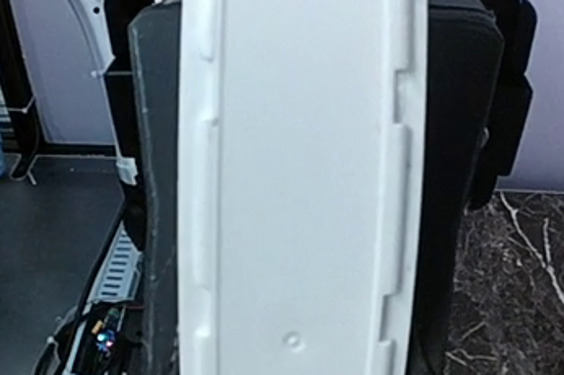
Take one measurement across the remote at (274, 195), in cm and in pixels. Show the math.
Physical span ≈ 2.9 cm
Edge pixels: (178, 194), (421, 199)
Span in pixels = √((421 - 178)² + (199 - 194)²) = 243 px
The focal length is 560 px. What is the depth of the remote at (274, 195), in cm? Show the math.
Distance = focal length · physical span / span in pixels = 560 · 2.9 / 243 = 6.7 cm
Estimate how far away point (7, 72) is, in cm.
66.4
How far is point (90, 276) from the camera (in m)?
0.586
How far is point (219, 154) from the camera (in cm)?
6.4
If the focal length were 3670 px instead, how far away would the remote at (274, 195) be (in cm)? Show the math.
Distance = focal length · physical span / span in pixels = 3670 · 2.9 / 243 = 43.8 cm
